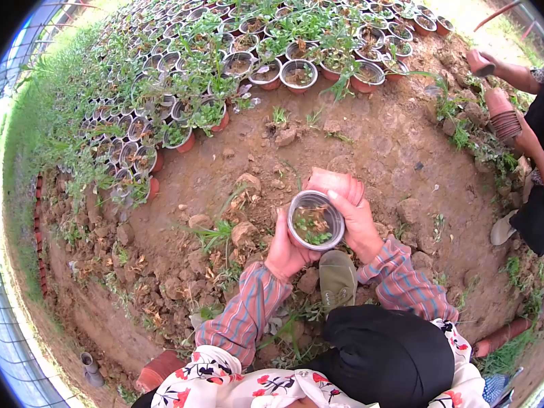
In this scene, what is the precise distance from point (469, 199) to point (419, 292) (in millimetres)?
484

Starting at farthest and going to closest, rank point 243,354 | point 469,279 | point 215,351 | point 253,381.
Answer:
point 469,279 > point 243,354 > point 215,351 > point 253,381

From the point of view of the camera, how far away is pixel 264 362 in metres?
0.527

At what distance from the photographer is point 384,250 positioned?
0.943 feet

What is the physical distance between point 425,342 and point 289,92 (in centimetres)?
64.4

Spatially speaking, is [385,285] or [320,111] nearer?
[385,285]

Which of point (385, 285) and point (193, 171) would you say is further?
point (193, 171)

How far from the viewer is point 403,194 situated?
51.1 cm

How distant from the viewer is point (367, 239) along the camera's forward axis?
0.309 m

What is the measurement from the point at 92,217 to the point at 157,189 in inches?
14.43

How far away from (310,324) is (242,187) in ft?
1.362

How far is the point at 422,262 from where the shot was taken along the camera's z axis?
1.475 ft

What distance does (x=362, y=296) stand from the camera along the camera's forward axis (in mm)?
479

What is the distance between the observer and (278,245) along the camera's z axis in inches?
14.16

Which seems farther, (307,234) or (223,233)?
(223,233)

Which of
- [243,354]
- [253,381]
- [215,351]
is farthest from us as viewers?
[243,354]

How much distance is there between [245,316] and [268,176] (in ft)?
1.187

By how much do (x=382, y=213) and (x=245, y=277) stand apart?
401mm

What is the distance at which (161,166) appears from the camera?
61.8cm

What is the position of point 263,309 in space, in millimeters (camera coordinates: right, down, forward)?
(-18, 191, 344)

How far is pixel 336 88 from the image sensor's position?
1.337ft

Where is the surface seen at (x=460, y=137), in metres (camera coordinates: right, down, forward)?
(0.574, -0.221, 0.419)

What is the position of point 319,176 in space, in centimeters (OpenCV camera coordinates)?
(8.4, -4.9, 36.1)
